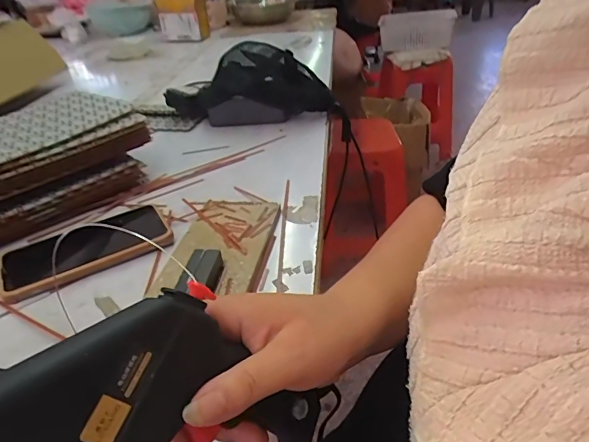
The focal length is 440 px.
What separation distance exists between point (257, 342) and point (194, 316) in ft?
0.138

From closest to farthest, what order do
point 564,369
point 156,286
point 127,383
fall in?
1. point 564,369
2. point 127,383
3. point 156,286

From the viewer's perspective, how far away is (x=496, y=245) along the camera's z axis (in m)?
0.173

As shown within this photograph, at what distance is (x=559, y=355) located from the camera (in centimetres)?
16.1

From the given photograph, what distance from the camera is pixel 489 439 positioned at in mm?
162

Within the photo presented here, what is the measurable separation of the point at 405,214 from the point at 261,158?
0.302 m

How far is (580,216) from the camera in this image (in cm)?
16.7

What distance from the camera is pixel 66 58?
1.416 meters

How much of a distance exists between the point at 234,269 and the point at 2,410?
265 mm

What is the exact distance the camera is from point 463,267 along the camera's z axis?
177 mm

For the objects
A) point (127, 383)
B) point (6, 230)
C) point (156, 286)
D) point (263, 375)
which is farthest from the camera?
point (6, 230)

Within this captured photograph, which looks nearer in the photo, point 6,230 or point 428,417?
point 428,417

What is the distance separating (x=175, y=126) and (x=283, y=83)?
7.75 inches

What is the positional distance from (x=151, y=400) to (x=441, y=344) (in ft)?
0.421

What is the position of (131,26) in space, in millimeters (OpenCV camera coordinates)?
(-588, -700, 1576)

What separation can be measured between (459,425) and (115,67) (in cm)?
124.6

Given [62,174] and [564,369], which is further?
[62,174]

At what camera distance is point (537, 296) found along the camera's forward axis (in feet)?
0.565

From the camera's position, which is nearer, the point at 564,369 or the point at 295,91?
the point at 564,369

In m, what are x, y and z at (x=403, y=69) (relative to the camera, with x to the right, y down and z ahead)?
(0.521, -0.721, 2.089)

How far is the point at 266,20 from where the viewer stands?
152.2 cm

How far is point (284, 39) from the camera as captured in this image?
4.234 ft

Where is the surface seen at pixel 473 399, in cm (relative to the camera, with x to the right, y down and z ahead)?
(7.1, 7.1, 17.4)
